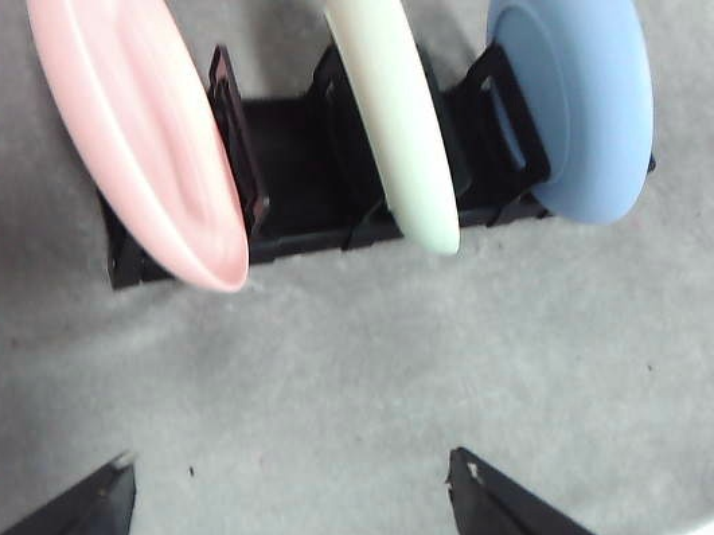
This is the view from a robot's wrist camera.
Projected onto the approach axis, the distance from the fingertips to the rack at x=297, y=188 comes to 324 mm.
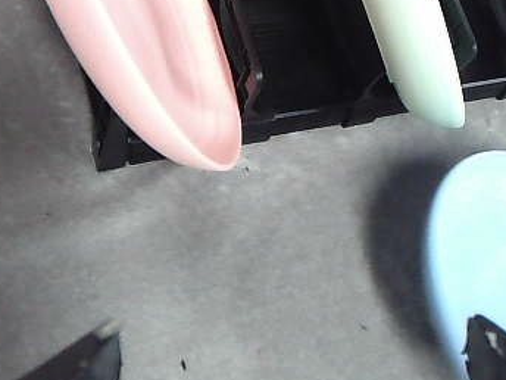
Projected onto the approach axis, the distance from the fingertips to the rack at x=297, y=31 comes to 346 mm.
